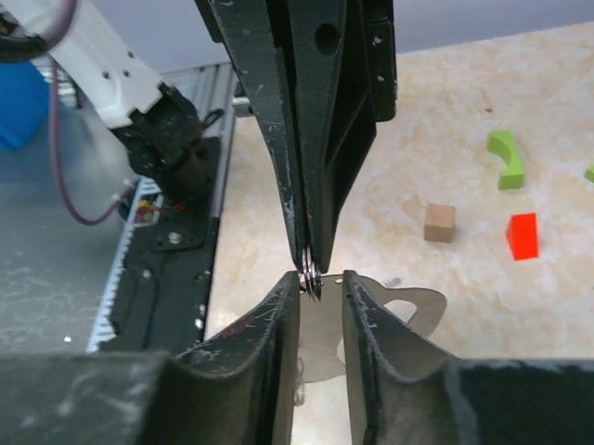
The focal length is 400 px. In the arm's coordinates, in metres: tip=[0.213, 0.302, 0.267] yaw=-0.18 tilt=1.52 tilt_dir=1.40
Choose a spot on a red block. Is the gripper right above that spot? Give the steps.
Red block: at (522, 227)
Going straight down, the gripper lands at: (321, 280)
Error right in the picture ~ 0.173 m
Error up in the picture ~ 0.175 m
Picture right, in the arm's axes = (cos(yaw), sin(yaw)) = (cos(-0.18), sin(-0.18)) = (0.984, -0.179)
Picture up, in the arm's axes = (-sin(yaw), cos(yaw)) = (0.179, 0.984)
Move = error right * picture right + error up * picture up = 0.173 * (0.984, -0.179) + 0.175 * (0.179, 0.984) = (0.202, 0.141) m
New position = tip + move = (0.213, 0.302) + (0.202, 0.141) = (0.415, 0.443) m
Distance to move = sqrt(0.202**2 + 0.141**2) = 0.246 m
Lined up (within 0.02 m)? 0.246 >= 0.02, so no
